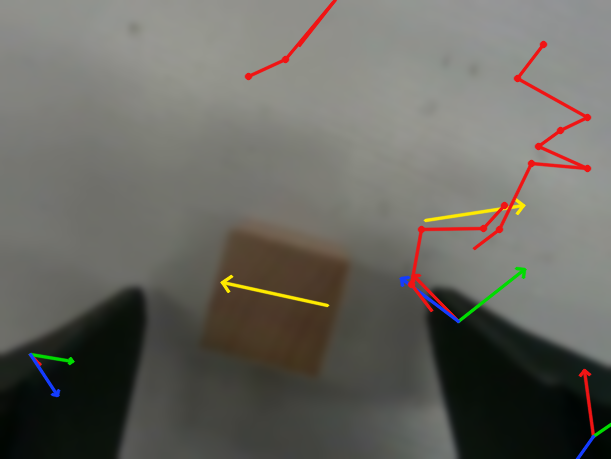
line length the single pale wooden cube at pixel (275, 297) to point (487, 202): 67 mm.
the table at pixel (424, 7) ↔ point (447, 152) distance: 41 mm.
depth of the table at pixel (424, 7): 154 mm.
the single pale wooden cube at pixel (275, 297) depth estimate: 138 mm.
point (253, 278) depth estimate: 137 mm.
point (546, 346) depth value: 101 mm.
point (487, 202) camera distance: 158 mm.
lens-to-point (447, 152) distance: 157 mm.
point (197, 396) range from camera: 162 mm.
